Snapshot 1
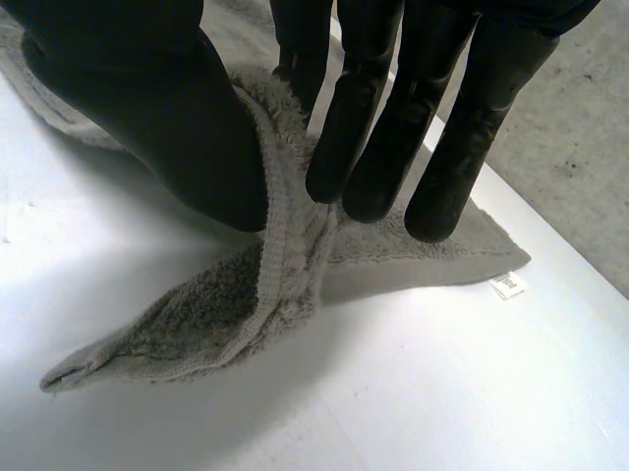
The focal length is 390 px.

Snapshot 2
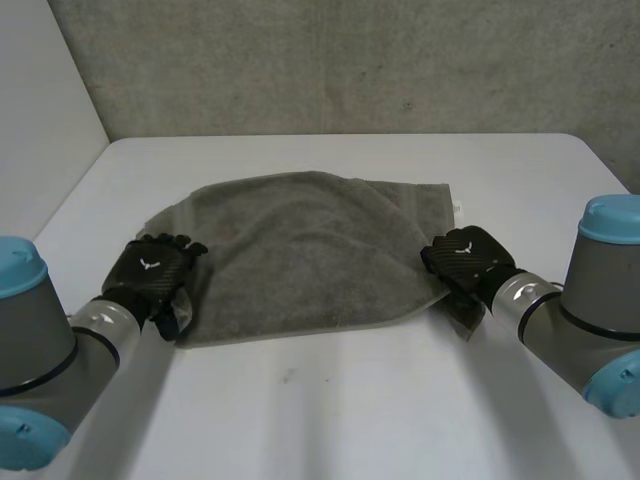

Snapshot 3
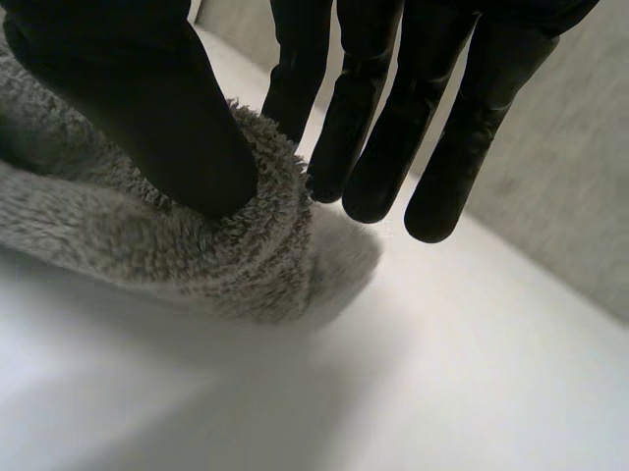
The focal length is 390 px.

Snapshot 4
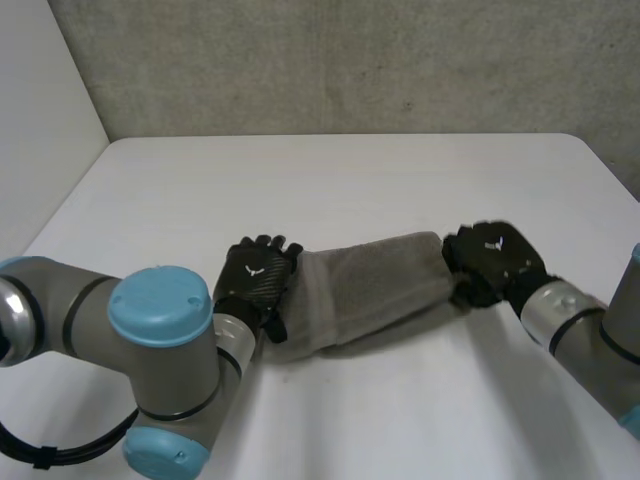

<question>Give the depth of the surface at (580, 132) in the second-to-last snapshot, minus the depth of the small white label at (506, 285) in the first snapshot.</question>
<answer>0.154 m</answer>
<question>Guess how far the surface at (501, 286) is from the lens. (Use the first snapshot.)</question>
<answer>approx. 0.374 m</answer>
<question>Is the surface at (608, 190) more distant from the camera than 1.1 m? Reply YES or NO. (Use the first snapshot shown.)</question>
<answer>NO</answer>
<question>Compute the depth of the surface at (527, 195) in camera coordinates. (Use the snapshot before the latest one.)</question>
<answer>approx. 0.581 m</answer>
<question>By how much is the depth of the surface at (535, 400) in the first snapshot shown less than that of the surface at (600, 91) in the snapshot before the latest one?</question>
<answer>0.211 m</answer>
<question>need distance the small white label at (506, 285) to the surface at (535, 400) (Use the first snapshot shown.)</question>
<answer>approx. 0.112 m</answer>
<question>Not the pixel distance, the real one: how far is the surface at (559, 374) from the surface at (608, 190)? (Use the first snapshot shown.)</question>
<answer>approx. 0.314 m</answer>
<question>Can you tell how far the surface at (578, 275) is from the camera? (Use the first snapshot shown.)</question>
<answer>approx. 0.491 m</answer>
